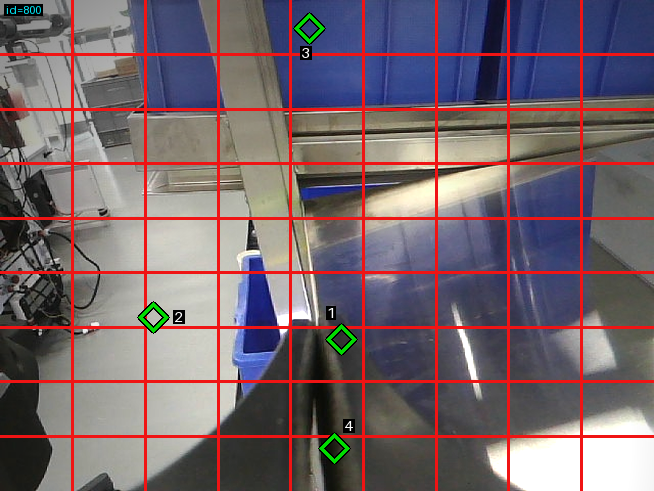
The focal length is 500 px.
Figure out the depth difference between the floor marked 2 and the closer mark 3 53 inches
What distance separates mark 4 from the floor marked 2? 80 inches
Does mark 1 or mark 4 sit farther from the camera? mark 1
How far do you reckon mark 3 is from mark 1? 24 inches
